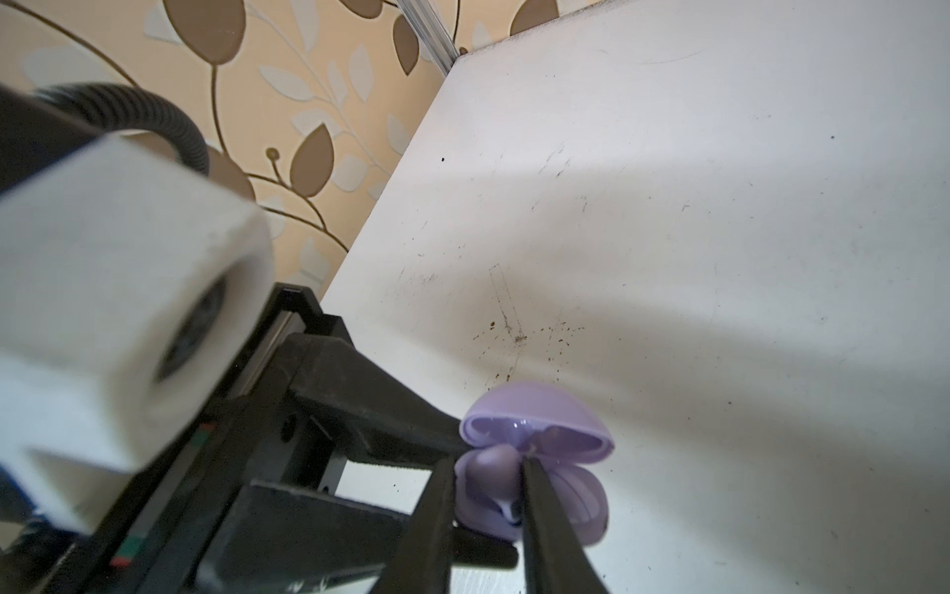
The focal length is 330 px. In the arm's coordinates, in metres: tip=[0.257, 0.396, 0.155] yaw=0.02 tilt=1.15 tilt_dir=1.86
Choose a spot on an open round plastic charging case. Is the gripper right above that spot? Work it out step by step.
Open round plastic charging case: pixel (535, 405)
Where the gripper would land: (482, 478)
Offset right in the picture ≈ 0.015 m
Offset up in the picture ≈ 0.019 m
Picture right, in the arm's axes = (cos(yaw), sin(yaw)) = (cos(0.02), sin(0.02)) = (1.000, 0.020)
Picture up, in the arm's axes = (-sin(yaw), cos(yaw)) = (-0.020, 1.000)
Move = offset right × picture right + offset up × picture up = 0.015 × (1.000, 0.020) + 0.019 × (-0.020, 1.000) = (0.015, 0.019) m
Target = tip + move = (0.257, 0.396) + (0.015, 0.019) = (0.272, 0.415) m
Distance to move = √(0.015² + 0.019²) = 0.024 m
Lined up (within 0.02 m)? 0.024 ≥ 0.02, so no
